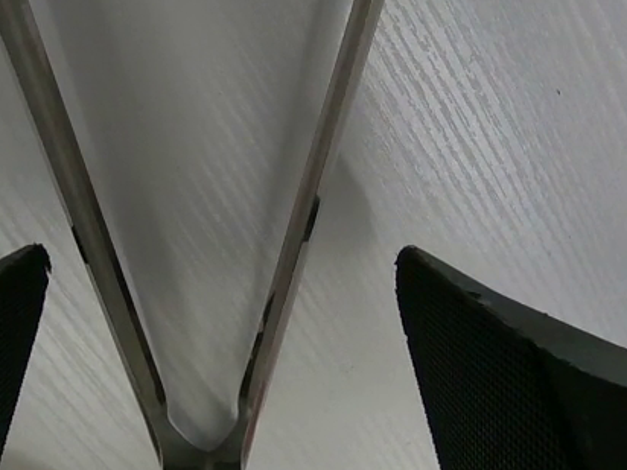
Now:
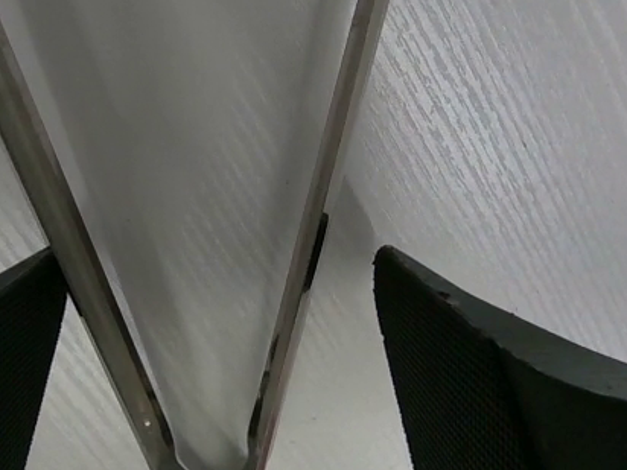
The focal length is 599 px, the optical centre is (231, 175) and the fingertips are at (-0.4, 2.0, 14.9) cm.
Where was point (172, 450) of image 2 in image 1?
[165, 411]
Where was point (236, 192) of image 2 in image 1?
[238, 164]
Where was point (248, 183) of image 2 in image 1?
[250, 155]
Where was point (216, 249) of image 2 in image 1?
[212, 222]
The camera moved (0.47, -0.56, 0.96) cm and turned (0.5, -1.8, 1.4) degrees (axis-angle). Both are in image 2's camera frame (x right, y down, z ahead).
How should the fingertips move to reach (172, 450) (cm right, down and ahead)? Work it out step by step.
In image 1: (165, 411)
Lens distortion: small
Without the rotation = (165, 411) rotated by (-0.5, 1.8, -1.4) degrees = (190, 418)
Parallax in y = 418 − 450 = -32 px
Pixels from centre = 418 − 175 = 243 px
Depth = (focal length × move down − pixels from centre × move ahead) / parallax = (599 × (-0.56) − 243 × 0.96) / (-32) = (-335.44 − 233.28) / (-32) = -568.72 / (-32) = 17.8 cm
Right of the camera = (x − centre x) × depth / focal length = (172 − 231) × 17.8 / 599 = -1.8 cm
Down from the camera = (y − centre y) × depth / focal length = (450 − 175) × 17.8 / 599 = 8.2 cm
From the fingertips = (right, down, depth) − fingertips = (-1.8, 8.2, 17.8) − (-0.4, 2.0, 14.9) = (-1.4, 6.2, 2.9) cm
Would closing now pinch that exact spot? no
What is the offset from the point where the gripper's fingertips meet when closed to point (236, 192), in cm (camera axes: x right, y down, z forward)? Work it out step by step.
In image 1: (238, 164)
Lens distortion: small
Without the rotation = (238, 164) rotated by (-0.5, 1.8, -1.4) degrees = (257, 169)
Parallax in y = 169 − 192 = -23 px
Pixels from centre = 169 − 175 = -6 px
Depth = (focal length × move down − pixels from centre × move ahead) / parallax = (599 × (-0.56) − (-6) × 0.96) / (-23) = (-335.44 − (-5.76)) / (-23) = -329.68 / (-23) = 14.3 cm
Right of the camera = (x − centre x) × depth / focal length = (236 − 231) × 14.3 / 599 = 0.1 cm
Down from the camera = (y − centre y) × depth / focal length = (192 − 175) × 14.3 / 599 = 0.4 cm
From the fingertips = (right, down, depth) − fingertips = (0.1, 0.4, 14.3) − (-0.4, 2.0, 14.9) = (0.5, -1.6, -0.6) cm
Would closing now pinch that exact spot? maybe
